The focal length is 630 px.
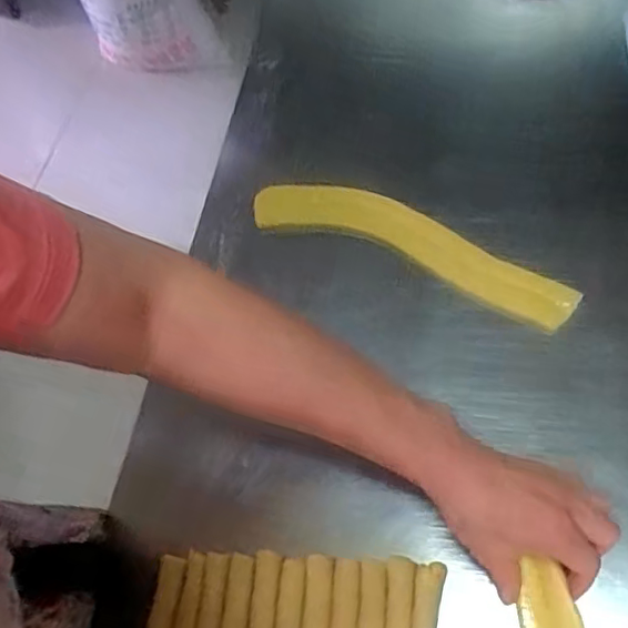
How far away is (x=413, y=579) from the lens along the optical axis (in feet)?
1.438

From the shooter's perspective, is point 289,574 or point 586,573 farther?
point 289,574

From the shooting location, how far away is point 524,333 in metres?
0.535

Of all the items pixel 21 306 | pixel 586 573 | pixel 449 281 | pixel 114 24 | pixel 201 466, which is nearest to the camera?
pixel 21 306

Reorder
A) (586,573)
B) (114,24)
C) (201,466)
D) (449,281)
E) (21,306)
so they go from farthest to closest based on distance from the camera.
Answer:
1. (114,24)
2. (449,281)
3. (201,466)
4. (586,573)
5. (21,306)

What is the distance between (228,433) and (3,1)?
98.08 inches

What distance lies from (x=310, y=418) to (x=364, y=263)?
25.4 cm

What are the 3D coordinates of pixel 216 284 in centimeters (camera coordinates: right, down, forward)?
(-5.3, -1.6, 37.1)

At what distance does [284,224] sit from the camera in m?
0.635

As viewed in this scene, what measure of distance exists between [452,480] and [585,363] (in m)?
0.194

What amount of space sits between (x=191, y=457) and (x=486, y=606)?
251 mm

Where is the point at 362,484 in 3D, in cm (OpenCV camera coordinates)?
(3.9, 13.2, 48.7)

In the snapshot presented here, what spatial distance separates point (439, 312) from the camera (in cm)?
56.3

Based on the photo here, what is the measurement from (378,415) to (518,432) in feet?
0.558

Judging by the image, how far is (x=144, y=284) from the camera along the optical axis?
35.0 cm

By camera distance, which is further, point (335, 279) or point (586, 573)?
point (335, 279)

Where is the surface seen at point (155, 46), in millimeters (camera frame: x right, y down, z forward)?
(-471, -822, 2044)

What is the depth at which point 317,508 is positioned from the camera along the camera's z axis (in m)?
0.498

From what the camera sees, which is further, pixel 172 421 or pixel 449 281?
pixel 449 281

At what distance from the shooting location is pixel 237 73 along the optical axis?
2.160 metres

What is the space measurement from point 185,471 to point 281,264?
0.209 meters

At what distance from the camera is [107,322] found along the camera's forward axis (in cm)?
34.7

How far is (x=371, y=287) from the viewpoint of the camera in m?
0.591
